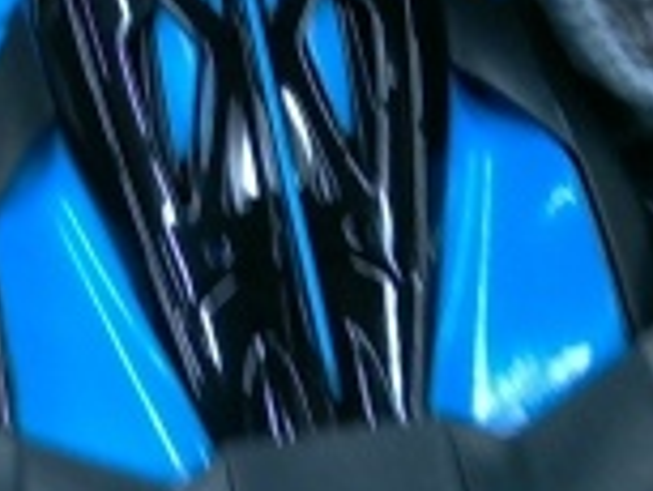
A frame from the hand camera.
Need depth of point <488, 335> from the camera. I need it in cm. 7.5 centimetres from the camera.
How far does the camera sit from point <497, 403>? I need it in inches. About 2.9 inches from the camera.
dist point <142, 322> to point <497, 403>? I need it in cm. I'd say 2.8 centimetres.
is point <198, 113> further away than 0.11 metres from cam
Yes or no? no
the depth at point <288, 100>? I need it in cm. I'd estimate 7.7 centimetres.
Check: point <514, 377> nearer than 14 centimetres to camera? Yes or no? yes
